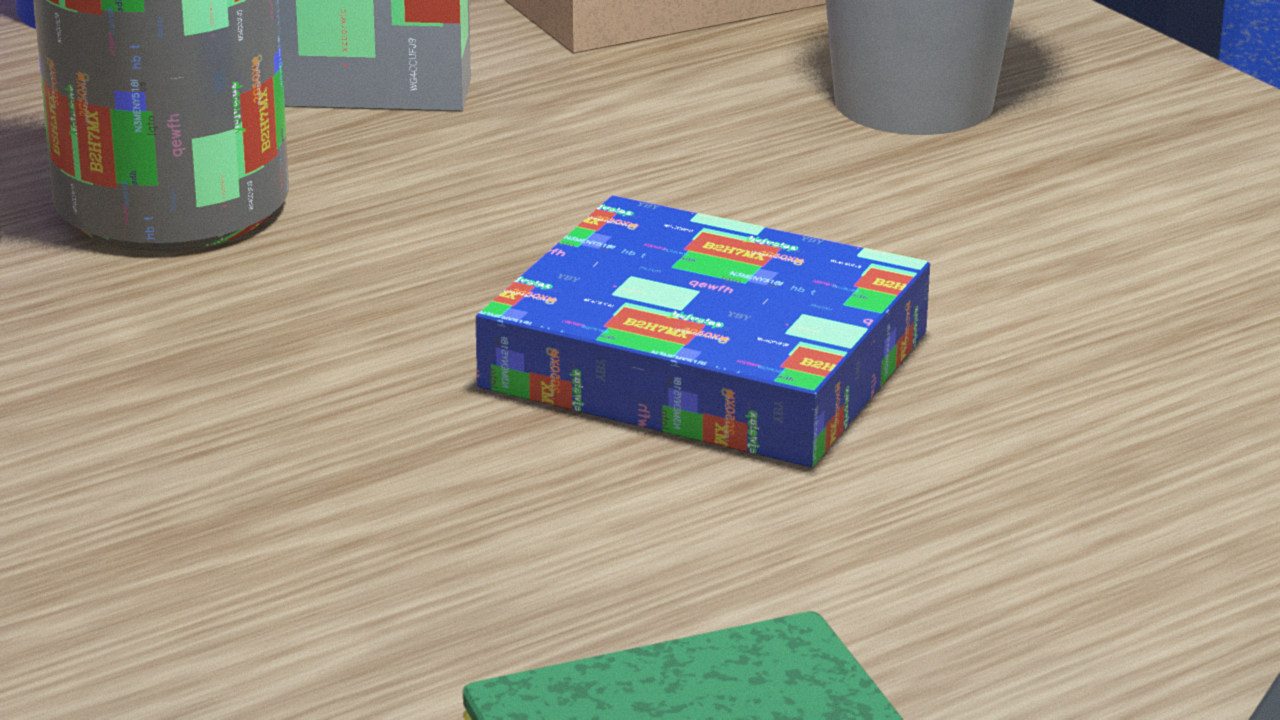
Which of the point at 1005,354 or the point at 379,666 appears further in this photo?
the point at 1005,354

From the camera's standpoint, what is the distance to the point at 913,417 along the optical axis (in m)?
0.909

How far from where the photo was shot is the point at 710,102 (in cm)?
111.5

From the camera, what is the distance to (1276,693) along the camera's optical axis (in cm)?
76.8

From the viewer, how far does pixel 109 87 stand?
3.188ft

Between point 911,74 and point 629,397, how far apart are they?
23.2 centimetres

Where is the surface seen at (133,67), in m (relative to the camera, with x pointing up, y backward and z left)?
(0.094, -0.967, 0.162)

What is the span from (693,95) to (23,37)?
26.3cm

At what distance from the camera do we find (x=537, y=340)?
905mm

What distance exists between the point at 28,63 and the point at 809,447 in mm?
410

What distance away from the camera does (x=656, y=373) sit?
89.1 cm

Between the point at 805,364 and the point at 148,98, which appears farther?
the point at 148,98

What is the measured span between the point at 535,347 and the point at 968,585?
0.521 ft

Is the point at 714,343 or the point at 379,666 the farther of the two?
the point at 714,343

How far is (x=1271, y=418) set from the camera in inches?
35.82

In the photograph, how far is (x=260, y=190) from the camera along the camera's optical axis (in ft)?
3.306

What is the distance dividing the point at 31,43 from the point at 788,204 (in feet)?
1.041

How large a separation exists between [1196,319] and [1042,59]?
0.214m

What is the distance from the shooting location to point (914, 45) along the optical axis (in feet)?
3.509

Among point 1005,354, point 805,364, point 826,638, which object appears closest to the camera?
point 826,638

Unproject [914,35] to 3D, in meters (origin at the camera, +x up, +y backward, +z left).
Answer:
(0.115, -1.067, -0.097)

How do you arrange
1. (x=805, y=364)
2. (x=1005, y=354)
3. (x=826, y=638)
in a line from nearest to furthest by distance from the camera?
(x=826, y=638) → (x=805, y=364) → (x=1005, y=354)

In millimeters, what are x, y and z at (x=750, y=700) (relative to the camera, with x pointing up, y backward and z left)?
(-83, -735, -27)
